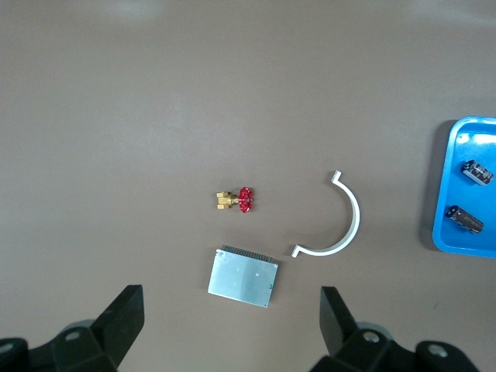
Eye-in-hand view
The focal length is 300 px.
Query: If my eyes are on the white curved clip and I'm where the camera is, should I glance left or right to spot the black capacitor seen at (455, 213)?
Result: Right
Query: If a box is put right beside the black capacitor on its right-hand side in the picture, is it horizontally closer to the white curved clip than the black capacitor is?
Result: No
